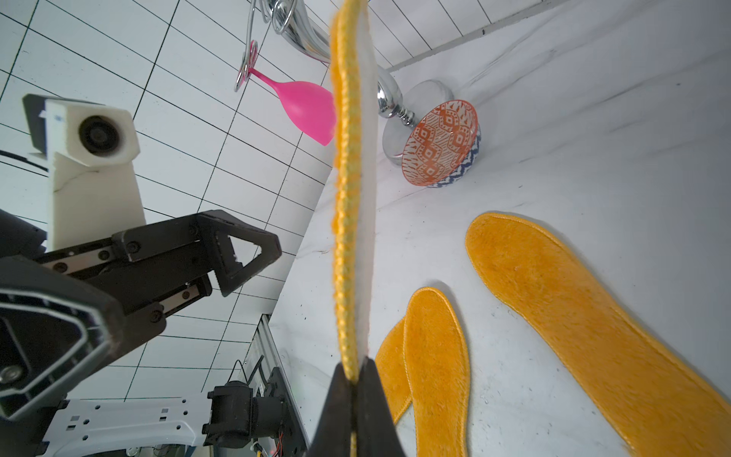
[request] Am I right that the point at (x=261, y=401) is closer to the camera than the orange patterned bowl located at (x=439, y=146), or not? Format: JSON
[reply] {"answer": false}
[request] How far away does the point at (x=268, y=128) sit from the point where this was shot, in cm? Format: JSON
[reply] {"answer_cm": 69.2}
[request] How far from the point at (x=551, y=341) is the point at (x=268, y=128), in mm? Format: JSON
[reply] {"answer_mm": 711}
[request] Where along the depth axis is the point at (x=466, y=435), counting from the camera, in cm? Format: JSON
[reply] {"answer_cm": 26.1}
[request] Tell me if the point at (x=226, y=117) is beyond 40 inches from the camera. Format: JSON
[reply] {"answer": false}
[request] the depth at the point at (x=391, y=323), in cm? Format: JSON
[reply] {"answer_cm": 38.3}
